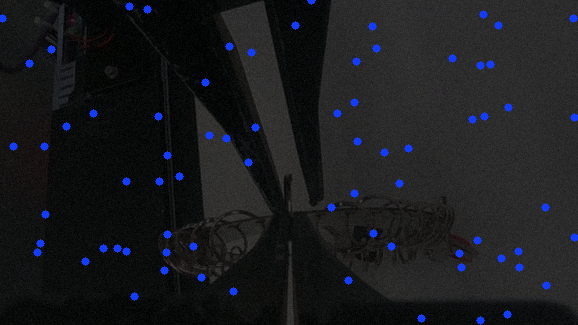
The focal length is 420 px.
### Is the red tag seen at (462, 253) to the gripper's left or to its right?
Right.

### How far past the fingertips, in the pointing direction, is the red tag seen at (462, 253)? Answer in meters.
0.068m.

